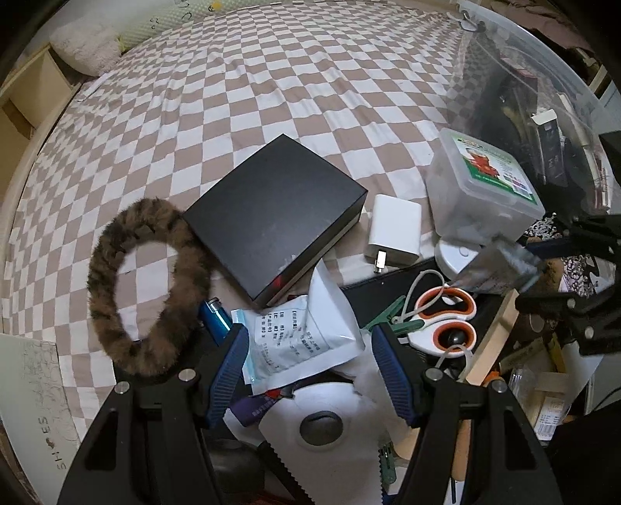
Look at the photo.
depth from camera for the checked sheet at column 272, row 78
0.284 m
Report the depth value at the spot at column 359, row 360.
0.147 m
Depth of the white printed packet at column 307, row 342 from the viewer?
0.135 m
Would the white charger at column 396, row 237 be more than 0.35 m from the camera in this shot? Write 1 for yes and 0 for no.
0
